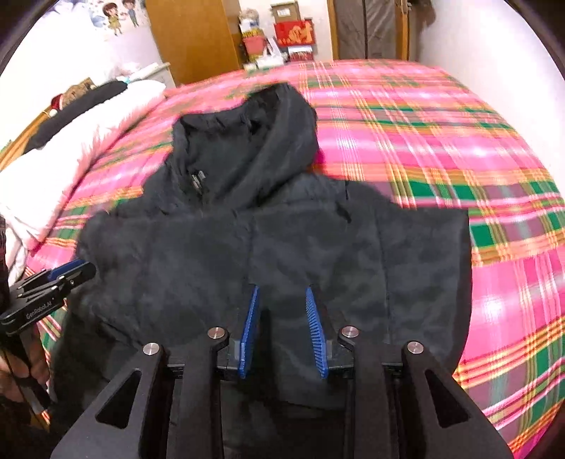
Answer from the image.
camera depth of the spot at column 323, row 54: 68 inches.
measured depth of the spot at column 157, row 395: 2 inches.
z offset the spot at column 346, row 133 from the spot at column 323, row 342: 10 inches.
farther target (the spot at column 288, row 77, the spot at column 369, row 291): The spot at column 288, row 77.
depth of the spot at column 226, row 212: 9 inches.
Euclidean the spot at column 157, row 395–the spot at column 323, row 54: 107 inches.
